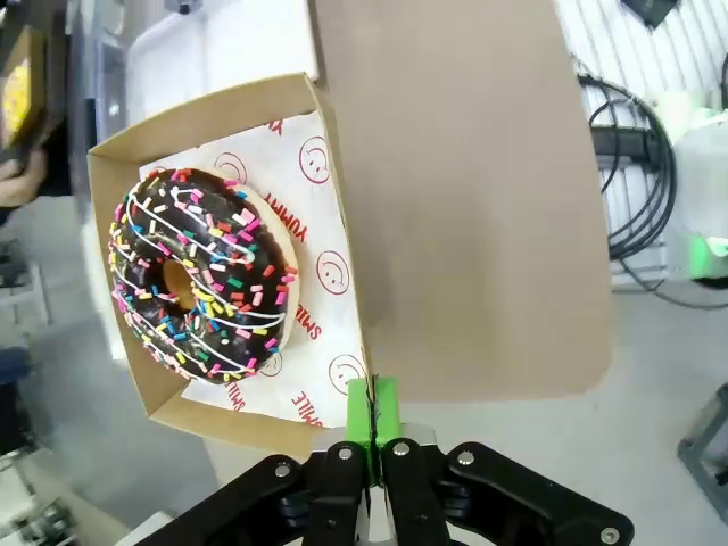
How far from the point at (623,482) is the point at (691,468)? (Unit: cm)
Answer:
24.7 cm
distance from camera to the point at (687,112)? (Unit: cm)
Answer:
36.3 cm
How much extra distance from the camera does the point at (52,295) have compared with the point at (241,315)? (Unit: cm)
Answer:
226.2 cm
From the camera, how far is the point at (623,482)? (Unit: cm)
Answer:
102.9 cm
how far between the point at (673,406) and the point at (52,295)
(Unit: cm)
Answer:
351.4 cm
